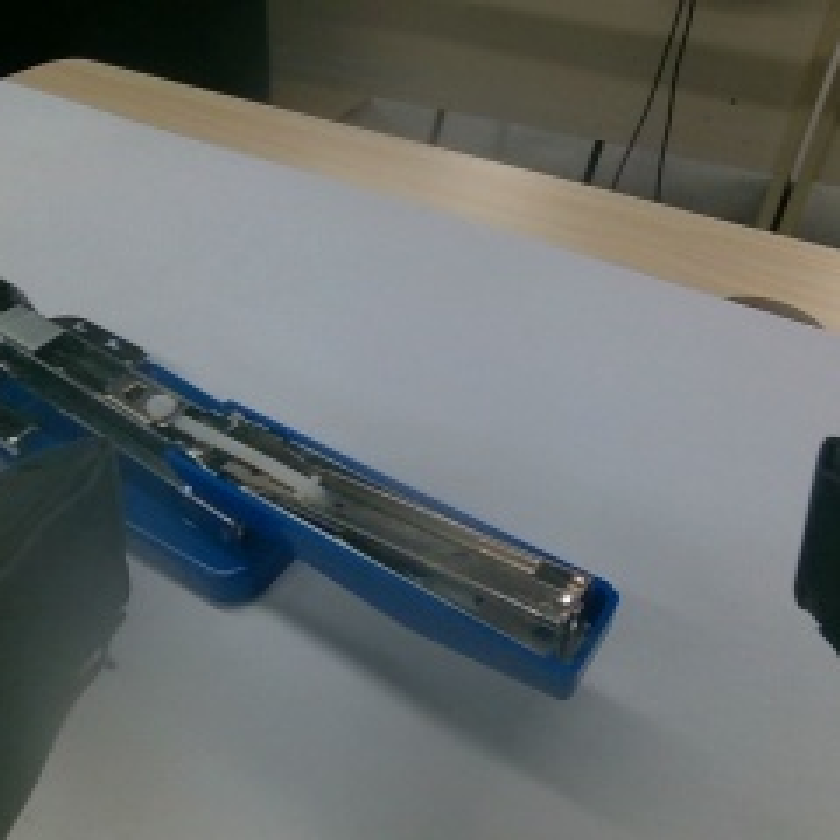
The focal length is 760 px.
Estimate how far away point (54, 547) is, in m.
0.07
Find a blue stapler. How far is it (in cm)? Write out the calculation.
Position in the image: (246, 498)
Edge pixels: (217, 599), (299, 436)
Size in the image = √((299 − 217)² + (599 − 436)²) = 182 px
True size ≈ 4.6 cm
Depth = focal length × true size / size in the image = 760 × 4.6 / 182 = 19.2 cm
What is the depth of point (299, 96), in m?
1.65
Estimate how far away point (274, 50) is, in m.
1.61
